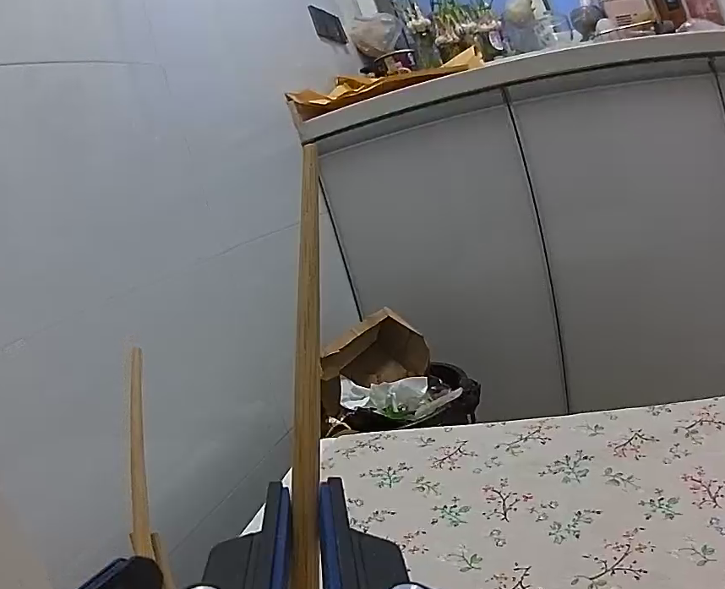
- Looking at this photo, what's the depth of the surface at (686, 564)? Report lengths in cm. Reply in plain English.
- Close to 30.7 cm.
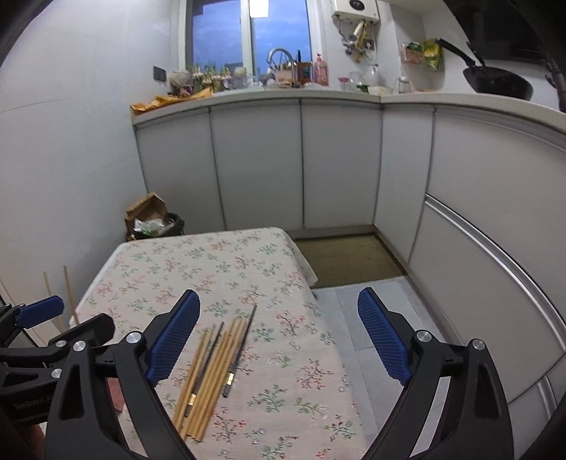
- Looking at this photo, what's the depth of the surface at (215, 168)? Report lengths in cm. Reply in plain English.
- Close to 95.7 cm.
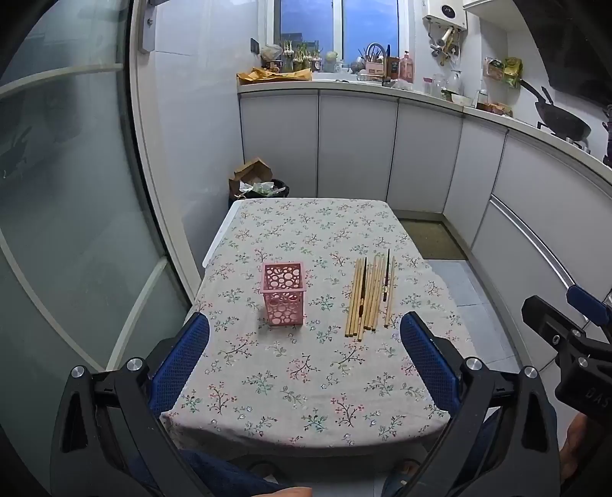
- Looking at this photo, what's the depth of the surface at (314, 174)? Report lengths in cm. Reply in plain English.
- Close to 122.9 cm.
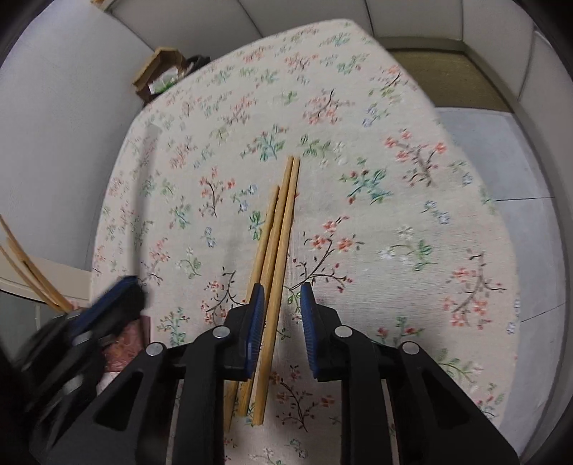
- Looking at this photo, what's the depth of the surface at (314, 397)? Report lengths in cm. Reply in plain English.
- Close to 13.0 cm.
